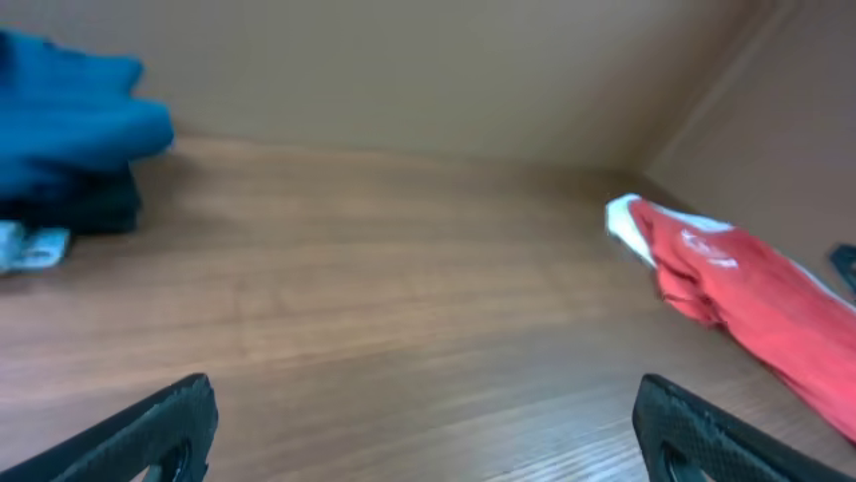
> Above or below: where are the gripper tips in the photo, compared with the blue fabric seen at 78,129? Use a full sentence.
The gripper tips appear below the blue fabric seen at 78,129 in the photo.
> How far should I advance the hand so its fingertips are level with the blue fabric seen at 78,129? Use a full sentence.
The remaining forward travel before the fingers are even with the blue fabric seen at 78,129 is 9.9 inches.
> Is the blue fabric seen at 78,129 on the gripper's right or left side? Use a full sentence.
In the photo, the blue fabric seen at 78,129 is found to the left of the gripper.
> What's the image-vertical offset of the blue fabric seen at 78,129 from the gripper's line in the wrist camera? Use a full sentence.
To bring the jaws onto the blue fabric seen at 78,129 vertically in the wrist view, the gripper should travel 0.3 inches up.
